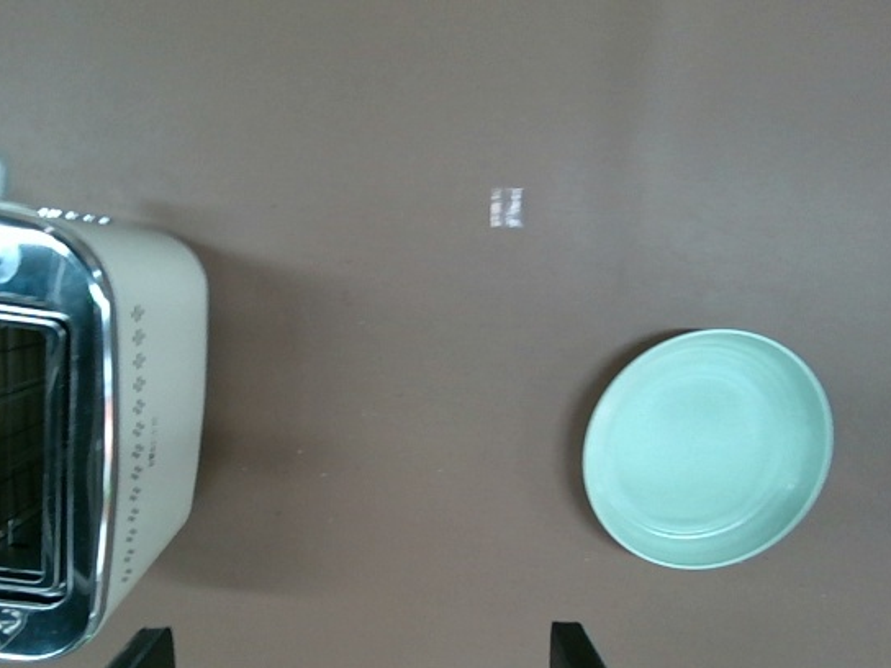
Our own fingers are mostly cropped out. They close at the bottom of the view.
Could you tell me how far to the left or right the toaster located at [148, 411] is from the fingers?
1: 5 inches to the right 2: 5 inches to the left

2

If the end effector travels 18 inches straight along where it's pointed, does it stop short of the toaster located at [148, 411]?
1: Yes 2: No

2

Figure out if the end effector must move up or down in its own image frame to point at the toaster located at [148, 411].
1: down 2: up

2

